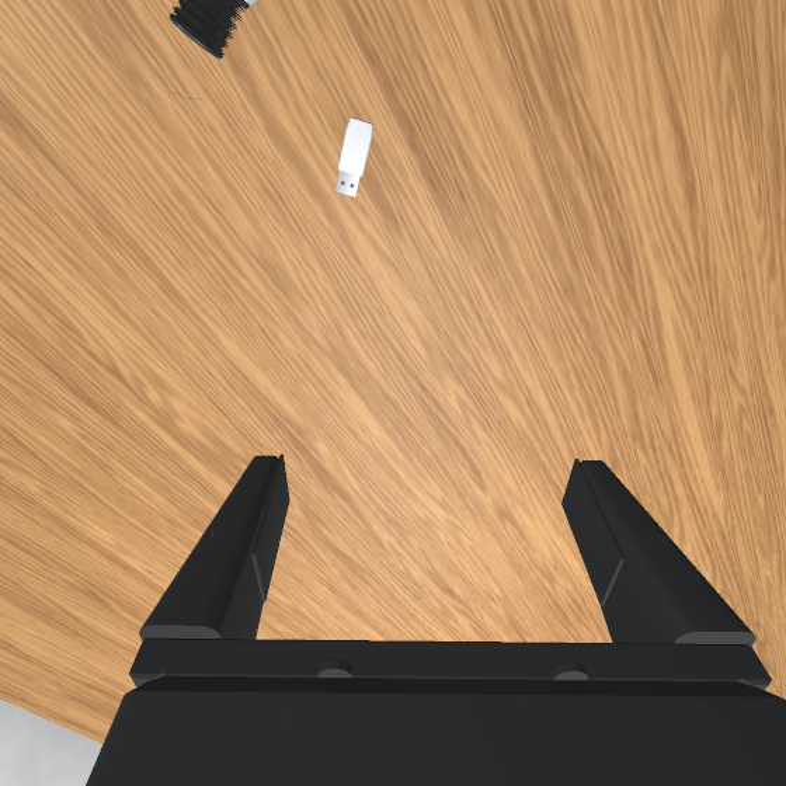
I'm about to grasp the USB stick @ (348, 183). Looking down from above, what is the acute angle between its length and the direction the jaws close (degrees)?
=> 75°.
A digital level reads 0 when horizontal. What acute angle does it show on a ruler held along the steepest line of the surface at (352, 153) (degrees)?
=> 0°.
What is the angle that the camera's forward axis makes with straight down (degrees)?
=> 33°.
